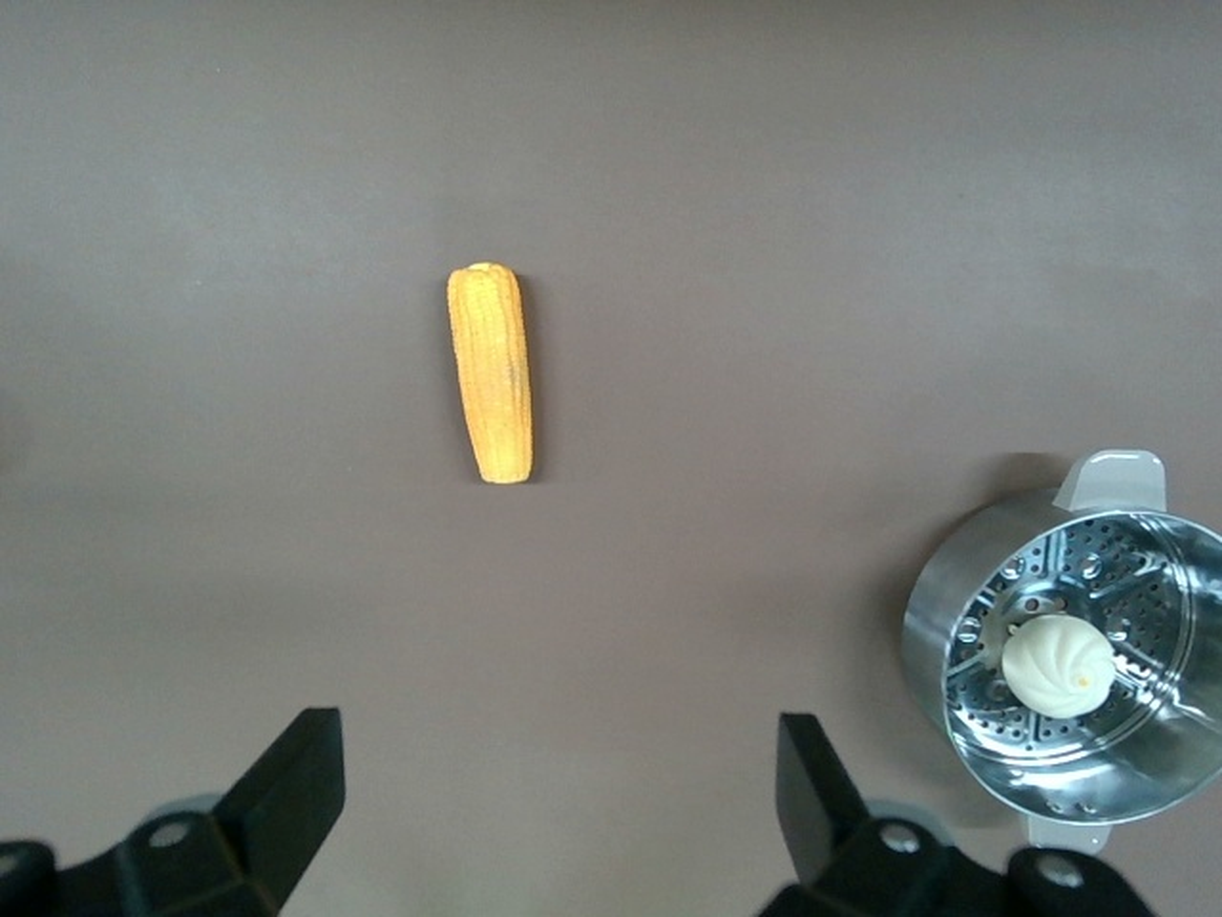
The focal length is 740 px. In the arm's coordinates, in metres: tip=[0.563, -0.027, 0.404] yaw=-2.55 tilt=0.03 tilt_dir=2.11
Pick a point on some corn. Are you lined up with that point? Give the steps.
Corn: pixel (485, 300)
Spot straight below the gripper: (597, 461)
Gap right in the picture ≈ -0.073 m
Gap up in the picture ≈ 0.117 m
Picture right, in the arm's axes = (cos(yaw), sin(yaw)) = (cos(-2.55), sin(-2.55)) = (-0.830, -0.558)
Picture up, in the arm's axes = (-sin(yaw), cos(yaw)) = (0.558, -0.830)
Move = gap right * picture right + gap up * picture up = -0.073 * (-0.830, -0.558) + 0.117 * (0.558, -0.830) = (0.126, -0.056) m
New position = tip + move = (0.563, -0.027) + (0.126, -0.056) = (0.689, -0.083) m
Distance to move = sqrt(0.126^2 + (-0.056)^2) = 0.138 m
Lined up (within 0.02 m)? 0.138 >= 0.02, so no
